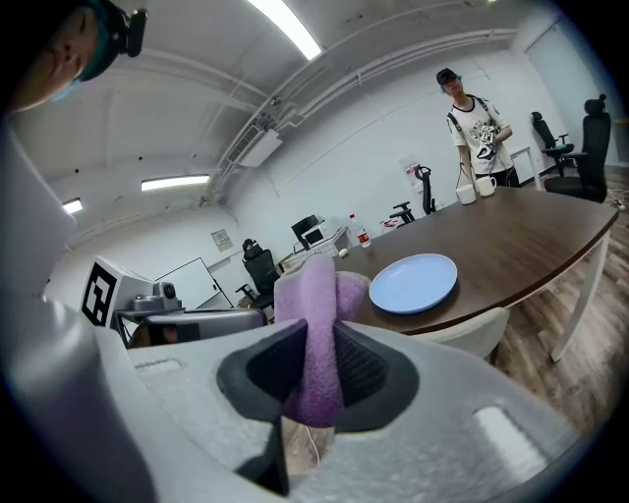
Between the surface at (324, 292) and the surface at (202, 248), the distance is 4.4 metres.
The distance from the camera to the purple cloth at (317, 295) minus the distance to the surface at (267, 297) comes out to -1.8 metres.
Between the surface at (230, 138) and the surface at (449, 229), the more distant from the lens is the surface at (230, 138).
